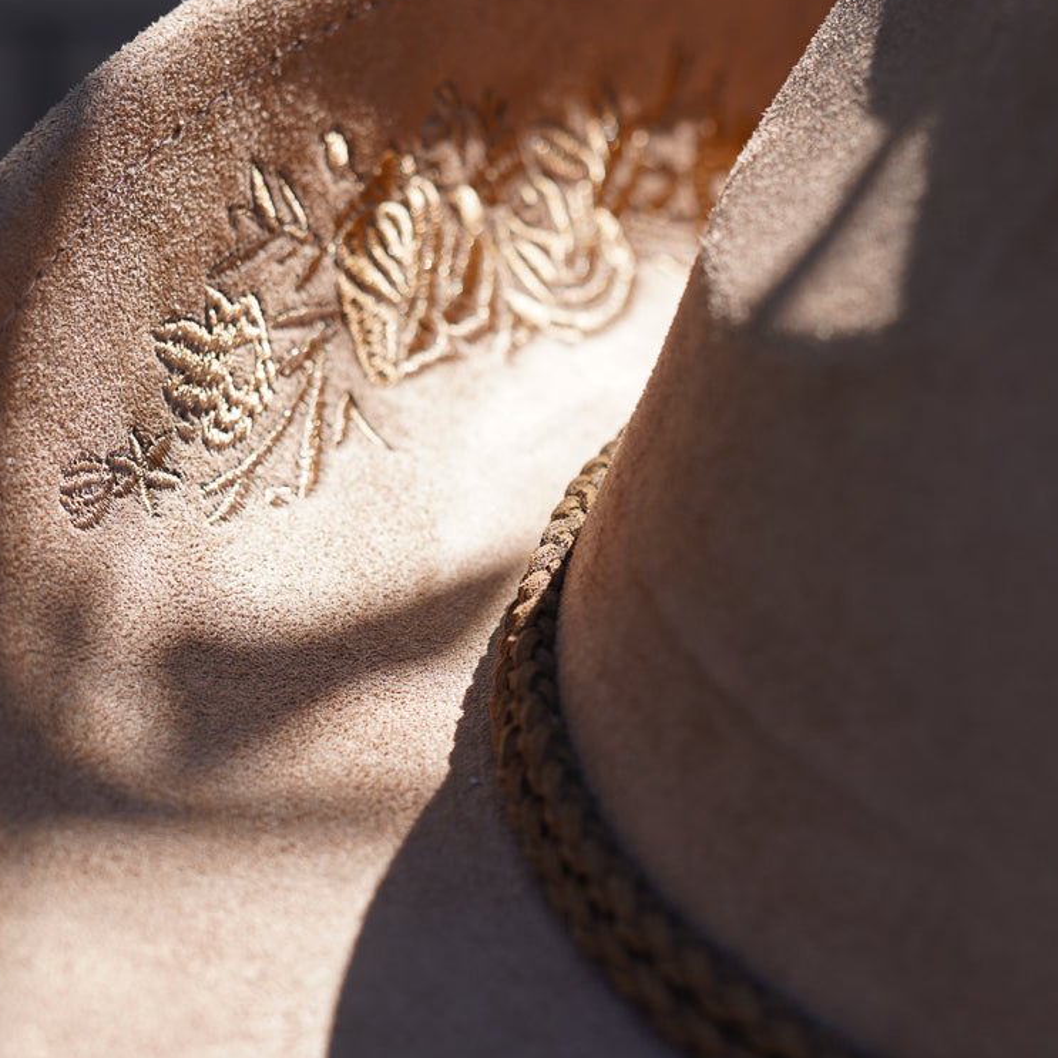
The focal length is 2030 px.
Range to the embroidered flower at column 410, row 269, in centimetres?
26.5cm
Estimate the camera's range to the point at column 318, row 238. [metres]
0.255m
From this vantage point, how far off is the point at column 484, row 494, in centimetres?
25.5cm
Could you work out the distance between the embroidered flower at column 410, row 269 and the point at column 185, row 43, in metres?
0.046m
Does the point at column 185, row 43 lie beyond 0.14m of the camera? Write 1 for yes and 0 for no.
1
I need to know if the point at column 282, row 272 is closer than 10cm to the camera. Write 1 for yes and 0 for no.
0
